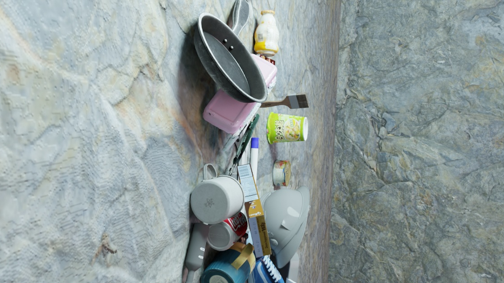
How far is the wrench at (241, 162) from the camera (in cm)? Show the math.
Edge pixels: (250, 136), (243, 214)
Real span parallel to the image plane ≈ 18.6 cm
Apparent span = sqrt((250 - 243)^2 + (214 - 136)^2) = 78 px
Focal length ≈ 410 px
Depth = focal length * real span / apparent span = 410 * 18.6 / 78 = 97.8 cm
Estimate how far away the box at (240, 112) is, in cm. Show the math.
Edge pixels: (268, 58), (222, 151)
Real span parallel to the image plane ≈ 21.2 cm
Apparent span = sqrt((268 - 222)^2 + (151 - 58)^2) = 104 px
Depth = focal length * real span / apparent span = 410 * 21.2 / 104 = 83.6 cm
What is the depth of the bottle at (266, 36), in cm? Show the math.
Edge pixels: (266, 9), (266, 56)
Real span parallel to the image plane ≈ 11.8 cm
Apparent span = 56 - 9 = 47 px
Depth = focal length * real span / apparent span = 410 * 11.8 / 47 = 102.9 cm
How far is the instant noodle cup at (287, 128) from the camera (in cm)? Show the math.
Edge pixels: (266, 127), (307, 127)
Real span parallel to the image plane ≈ 12.3 cm
Apparent span = 307 - 266 = 41 px
Depth = focal length * real span / apparent span = 410 * 12.3 / 41 = 123.0 cm
